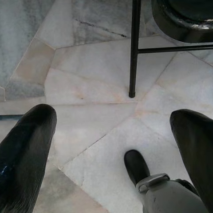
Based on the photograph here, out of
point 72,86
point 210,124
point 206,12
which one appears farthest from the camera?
point 72,86

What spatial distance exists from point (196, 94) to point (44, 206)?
0.677m

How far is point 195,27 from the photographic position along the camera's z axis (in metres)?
0.259

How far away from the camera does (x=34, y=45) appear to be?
0.725m

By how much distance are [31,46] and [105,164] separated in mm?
553

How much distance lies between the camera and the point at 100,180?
0.629 meters

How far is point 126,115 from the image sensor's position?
2.146ft

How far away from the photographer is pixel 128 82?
2.195 feet

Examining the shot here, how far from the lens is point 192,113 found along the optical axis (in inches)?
3.50

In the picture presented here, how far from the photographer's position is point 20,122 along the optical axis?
7.5cm

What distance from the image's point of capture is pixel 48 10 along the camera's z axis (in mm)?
739

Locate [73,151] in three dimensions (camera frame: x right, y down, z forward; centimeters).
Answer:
(-12.0, 16.3, 65.1)

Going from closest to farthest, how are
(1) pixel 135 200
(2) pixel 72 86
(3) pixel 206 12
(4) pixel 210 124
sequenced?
(4) pixel 210 124, (3) pixel 206 12, (1) pixel 135 200, (2) pixel 72 86

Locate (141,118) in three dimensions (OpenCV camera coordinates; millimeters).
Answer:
(125, 44, 648)

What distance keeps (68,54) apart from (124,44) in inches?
8.70

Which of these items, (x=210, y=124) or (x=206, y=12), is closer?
(x=210, y=124)

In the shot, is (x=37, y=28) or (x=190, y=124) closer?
(x=190, y=124)

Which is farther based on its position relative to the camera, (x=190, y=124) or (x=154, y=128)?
(x=154, y=128)

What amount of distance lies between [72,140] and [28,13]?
56.7cm

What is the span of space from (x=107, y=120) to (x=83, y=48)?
301 millimetres

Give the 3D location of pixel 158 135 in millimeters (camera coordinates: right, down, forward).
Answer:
(185, 103, 636)

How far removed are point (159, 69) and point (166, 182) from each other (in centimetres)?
46.6

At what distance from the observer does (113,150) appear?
2.102 feet
